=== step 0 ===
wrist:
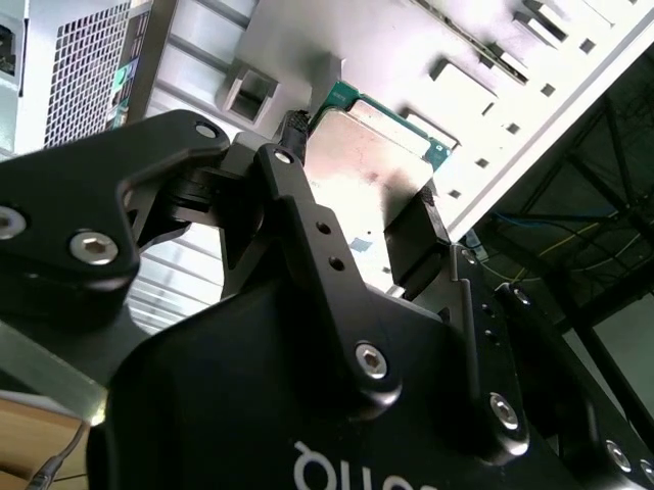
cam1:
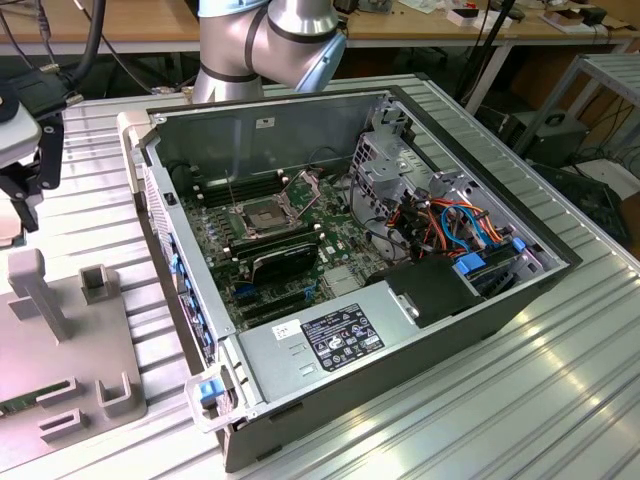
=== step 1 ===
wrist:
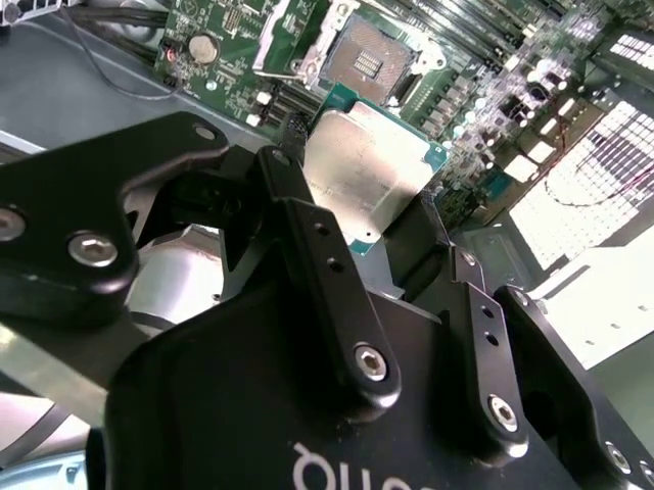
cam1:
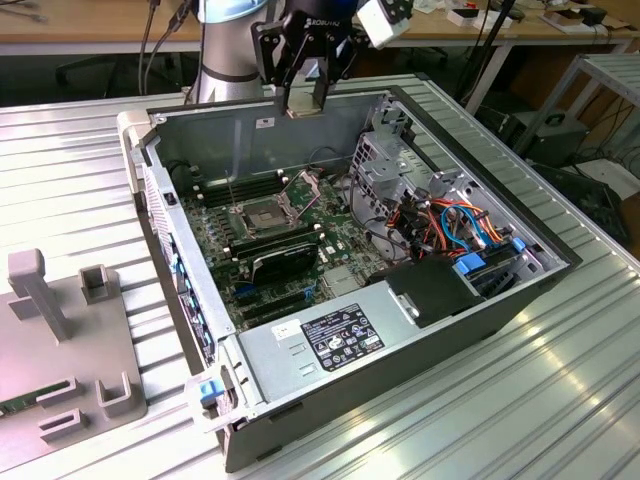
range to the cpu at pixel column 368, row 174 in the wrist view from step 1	142 millimeters.
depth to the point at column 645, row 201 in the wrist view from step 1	229 millimeters.
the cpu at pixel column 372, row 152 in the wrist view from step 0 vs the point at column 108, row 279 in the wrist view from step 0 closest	The point at column 108, row 279 in the wrist view from step 0.
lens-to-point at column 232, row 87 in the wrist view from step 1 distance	320 millimeters.
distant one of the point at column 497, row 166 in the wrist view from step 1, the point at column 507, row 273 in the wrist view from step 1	The point at column 497, row 166 in the wrist view from step 1.
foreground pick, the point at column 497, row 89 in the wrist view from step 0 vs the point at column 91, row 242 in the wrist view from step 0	The point at column 91, row 242 in the wrist view from step 0.
